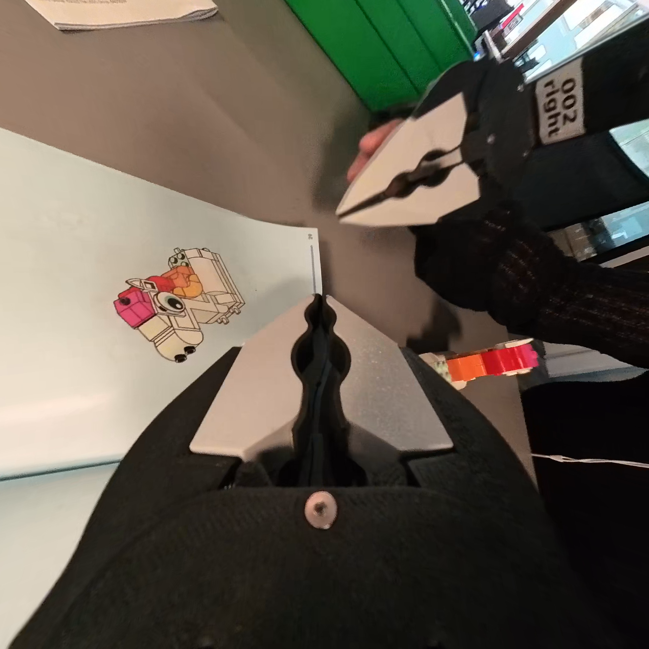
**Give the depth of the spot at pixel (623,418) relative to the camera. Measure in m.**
The spot at pixel (623,418) sits about 0.287 m away.

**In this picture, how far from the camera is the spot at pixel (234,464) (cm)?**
Approximately 6.2 cm.

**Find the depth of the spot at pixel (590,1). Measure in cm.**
Approximately 427.1 cm.

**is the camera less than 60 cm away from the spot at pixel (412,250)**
Yes

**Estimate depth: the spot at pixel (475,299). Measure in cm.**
The camera is 30.4 cm from the spot at pixel (475,299).

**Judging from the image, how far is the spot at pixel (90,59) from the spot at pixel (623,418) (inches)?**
I get 20.1 in.

